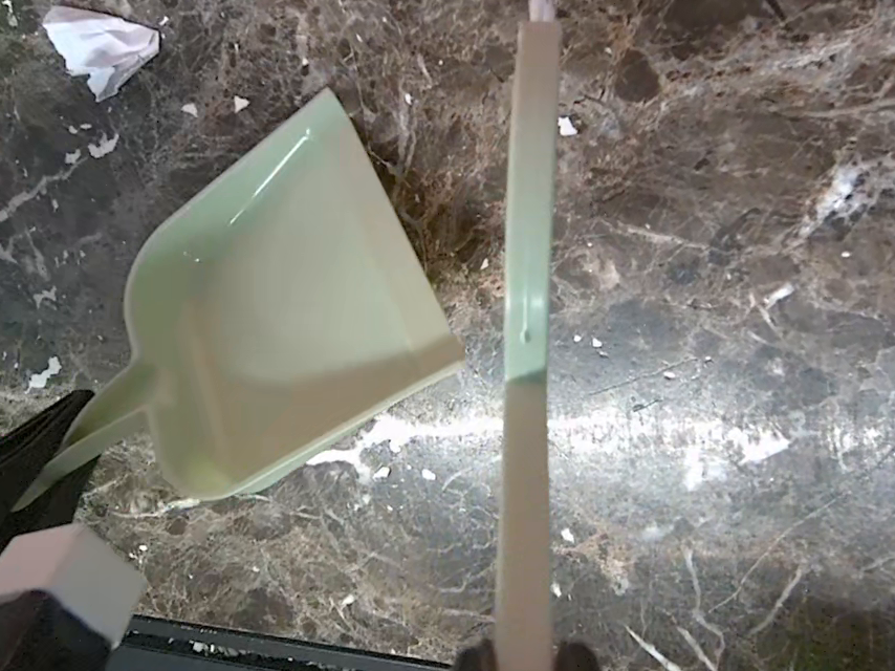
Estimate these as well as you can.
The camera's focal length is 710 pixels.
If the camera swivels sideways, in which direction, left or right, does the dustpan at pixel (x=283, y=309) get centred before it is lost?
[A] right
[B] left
B
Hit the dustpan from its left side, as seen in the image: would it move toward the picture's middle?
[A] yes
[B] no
A
